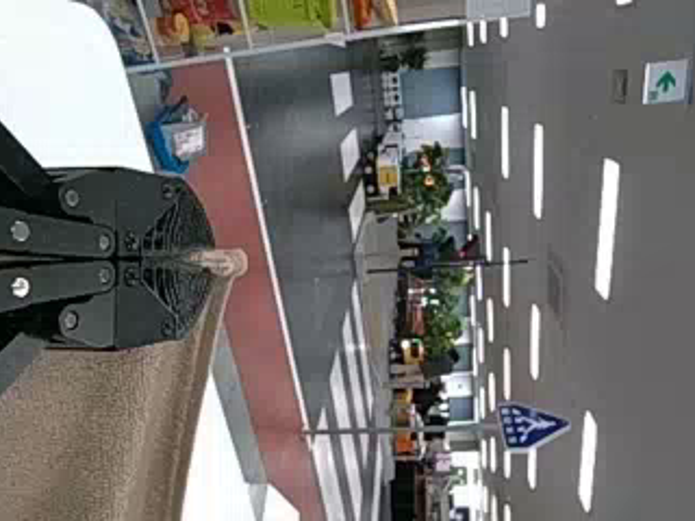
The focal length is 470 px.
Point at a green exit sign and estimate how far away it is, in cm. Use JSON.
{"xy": [665, 81], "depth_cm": 269.0}
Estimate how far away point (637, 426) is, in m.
3.977
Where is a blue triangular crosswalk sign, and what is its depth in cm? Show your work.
Pixel: (533, 428)
Endpoints: (500, 426), (570, 426)
Size in the image = 570 − 500 = 70 px
Actual size ≈ 49.7 cm
Depth = focal length × actual size / size in the image = 470 × 49.7 / 70 = 333.7 cm
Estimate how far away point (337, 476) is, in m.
4.846
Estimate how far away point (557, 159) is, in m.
5.614
